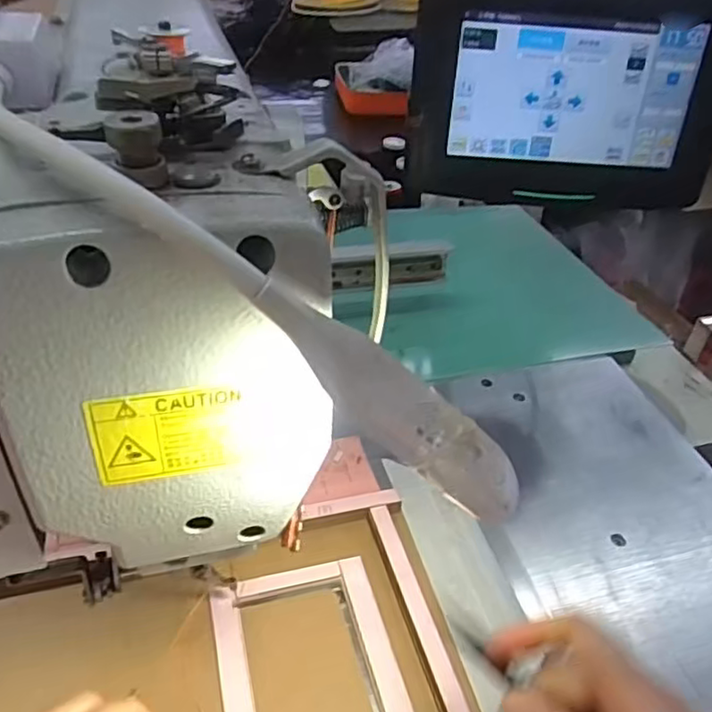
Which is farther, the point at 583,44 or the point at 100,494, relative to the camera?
the point at 583,44

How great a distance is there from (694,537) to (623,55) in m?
0.320

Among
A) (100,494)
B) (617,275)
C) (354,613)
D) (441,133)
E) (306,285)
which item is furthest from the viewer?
(617,275)

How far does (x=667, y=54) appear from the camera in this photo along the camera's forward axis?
40.8 cm

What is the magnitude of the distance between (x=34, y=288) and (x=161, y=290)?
3.4cm

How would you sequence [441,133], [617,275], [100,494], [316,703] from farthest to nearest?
[617,275]
[441,133]
[316,703]
[100,494]

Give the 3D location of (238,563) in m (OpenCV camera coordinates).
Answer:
(-0.071, 0.124, 0.387)

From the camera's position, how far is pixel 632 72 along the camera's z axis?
414 millimetres

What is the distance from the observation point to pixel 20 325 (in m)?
0.189

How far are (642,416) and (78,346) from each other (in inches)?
18.57

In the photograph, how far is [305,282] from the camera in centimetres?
20.8

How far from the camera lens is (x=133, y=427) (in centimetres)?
21.7

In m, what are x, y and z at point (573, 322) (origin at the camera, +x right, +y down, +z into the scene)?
(0.263, -0.041, 0.779)

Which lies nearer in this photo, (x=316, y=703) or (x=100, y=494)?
(x=100, y=494)

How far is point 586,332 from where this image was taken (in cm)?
77.0

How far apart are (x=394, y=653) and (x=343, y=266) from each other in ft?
1.197

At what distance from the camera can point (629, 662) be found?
24.9cm

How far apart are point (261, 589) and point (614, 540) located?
23.6 cm

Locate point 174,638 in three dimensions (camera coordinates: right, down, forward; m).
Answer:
(-0.100, 0.156, 0.357)

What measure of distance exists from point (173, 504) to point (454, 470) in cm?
10.7

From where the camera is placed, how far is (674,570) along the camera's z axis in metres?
0.416

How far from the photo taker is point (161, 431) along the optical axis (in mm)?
221

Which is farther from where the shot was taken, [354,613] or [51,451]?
[354,613]
